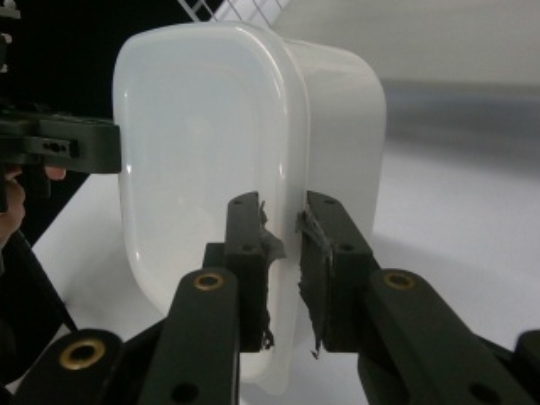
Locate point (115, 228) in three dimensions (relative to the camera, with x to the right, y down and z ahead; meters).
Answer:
(-0.162, 0.027, 0.374)

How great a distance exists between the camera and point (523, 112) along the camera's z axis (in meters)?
0.214

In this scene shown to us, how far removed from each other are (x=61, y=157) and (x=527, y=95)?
250mm

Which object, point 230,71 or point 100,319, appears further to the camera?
point 100,319

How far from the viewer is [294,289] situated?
0.102 m

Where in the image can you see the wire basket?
(232, 9)

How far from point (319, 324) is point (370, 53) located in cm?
25.8

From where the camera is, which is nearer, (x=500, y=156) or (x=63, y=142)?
(x=63, y=142)

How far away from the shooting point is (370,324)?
0.239ft

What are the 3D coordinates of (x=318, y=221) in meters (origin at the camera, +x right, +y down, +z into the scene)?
(0.011, 0.005, 0.088)

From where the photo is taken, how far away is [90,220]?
40.9 centimetres

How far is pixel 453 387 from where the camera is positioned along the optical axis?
0.047 meters

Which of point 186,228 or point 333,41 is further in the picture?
point 333,41

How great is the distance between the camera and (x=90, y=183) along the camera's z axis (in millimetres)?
455

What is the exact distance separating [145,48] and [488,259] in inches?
7.46

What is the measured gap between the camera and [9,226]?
0.208 metres

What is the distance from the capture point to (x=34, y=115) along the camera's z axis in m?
0.186
